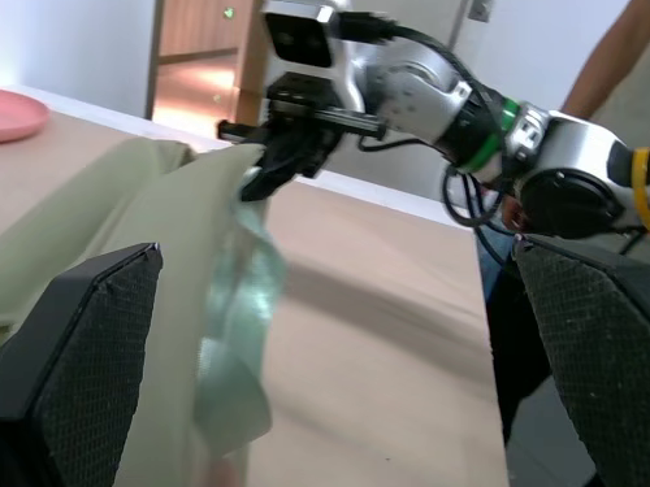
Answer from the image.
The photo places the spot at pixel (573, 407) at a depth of 83 millimetres.
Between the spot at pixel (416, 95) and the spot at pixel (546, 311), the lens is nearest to the spot at pixel (546, 311).
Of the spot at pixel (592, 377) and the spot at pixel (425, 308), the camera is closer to the spot at pixel (592, 377).
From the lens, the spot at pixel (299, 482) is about 278 millimetres away.
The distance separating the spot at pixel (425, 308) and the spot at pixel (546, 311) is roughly 386 millimetres.
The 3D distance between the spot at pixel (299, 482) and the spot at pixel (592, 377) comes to 233 millimetres.
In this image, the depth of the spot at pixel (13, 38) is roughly 758 millimetres.
